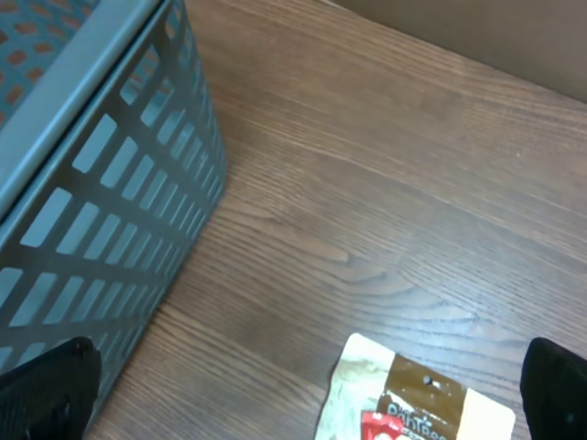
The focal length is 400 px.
Q1. Operator check: the grey slatted basket near (55,243) left or right of TCP?
A1. Left

Q2. My fingers vs the snack bag near (387,385): how far apart, left to right?
A2. Right 0.072m

Q3. How far vertically does the snack bag near (387,385) sit from the gripper's forward line, in the gripper's own frame?
A3. Down 0.212m

